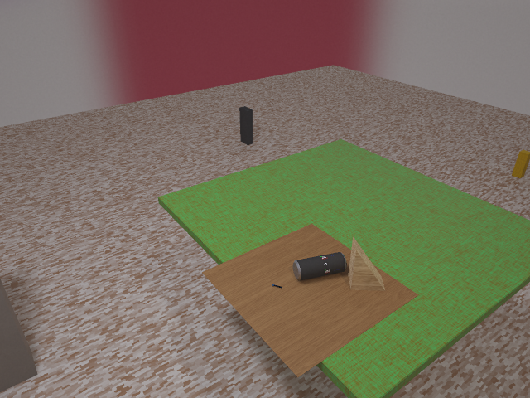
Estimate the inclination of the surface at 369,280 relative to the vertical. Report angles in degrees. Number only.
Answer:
0
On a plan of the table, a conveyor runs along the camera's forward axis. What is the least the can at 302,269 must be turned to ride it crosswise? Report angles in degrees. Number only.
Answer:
16
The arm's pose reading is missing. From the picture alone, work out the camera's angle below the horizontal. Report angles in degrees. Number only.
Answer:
30
